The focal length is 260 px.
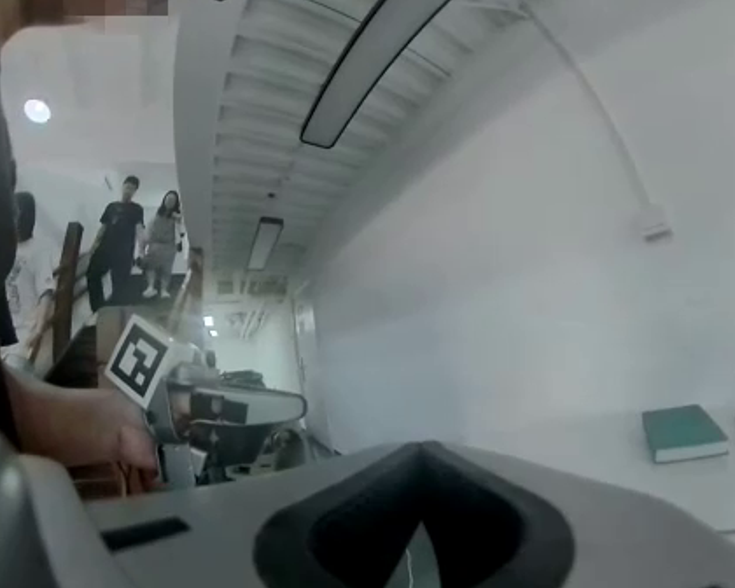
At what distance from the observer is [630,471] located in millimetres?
468

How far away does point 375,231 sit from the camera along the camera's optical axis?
6.444 ft

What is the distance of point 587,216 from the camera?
70.2cm

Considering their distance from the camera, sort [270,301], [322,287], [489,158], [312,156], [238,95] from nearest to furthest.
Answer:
[489,158] < [238,95] < [312,156] < [322,287] < [270,301]

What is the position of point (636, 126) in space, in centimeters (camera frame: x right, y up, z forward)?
(85.1, 59.1, 51.8)

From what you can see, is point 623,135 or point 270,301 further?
point 270,301

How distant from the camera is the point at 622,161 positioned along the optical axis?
57.9cm

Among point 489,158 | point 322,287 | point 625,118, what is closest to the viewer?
point 625,118

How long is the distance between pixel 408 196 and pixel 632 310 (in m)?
1.36

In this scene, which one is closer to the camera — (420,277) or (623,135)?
(623,135)

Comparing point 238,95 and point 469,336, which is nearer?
point 469,336

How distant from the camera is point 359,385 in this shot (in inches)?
85.54

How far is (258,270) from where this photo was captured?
11.298ft

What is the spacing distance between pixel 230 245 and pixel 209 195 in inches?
55.95

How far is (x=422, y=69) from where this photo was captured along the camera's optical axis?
129.5 cm

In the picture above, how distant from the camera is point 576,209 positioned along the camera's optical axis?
0.73 meters

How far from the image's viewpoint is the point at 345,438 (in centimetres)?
244.7

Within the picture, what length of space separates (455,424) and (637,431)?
0.86 meters

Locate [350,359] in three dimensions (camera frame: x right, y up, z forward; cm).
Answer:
(-15.5, -57.8, 230.4)

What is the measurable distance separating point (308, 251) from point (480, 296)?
8.901 feet

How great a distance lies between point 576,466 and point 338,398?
222.7 cm

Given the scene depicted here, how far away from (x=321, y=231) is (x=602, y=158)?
2.75 meters

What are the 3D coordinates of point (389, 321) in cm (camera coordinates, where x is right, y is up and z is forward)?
(14.5, -18.3, 177.1)
